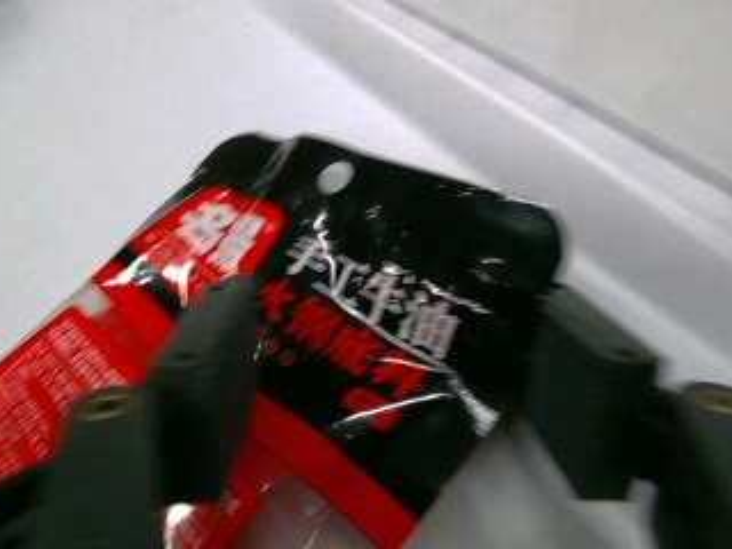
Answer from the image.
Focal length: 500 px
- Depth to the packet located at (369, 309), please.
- 9.2 cm
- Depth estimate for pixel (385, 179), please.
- 10.4 cm
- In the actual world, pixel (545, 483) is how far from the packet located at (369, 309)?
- 5.0 cm
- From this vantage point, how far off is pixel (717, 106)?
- 11.0 cm
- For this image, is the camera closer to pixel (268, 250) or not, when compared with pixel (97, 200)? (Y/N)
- Y
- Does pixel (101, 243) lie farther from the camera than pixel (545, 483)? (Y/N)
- Y
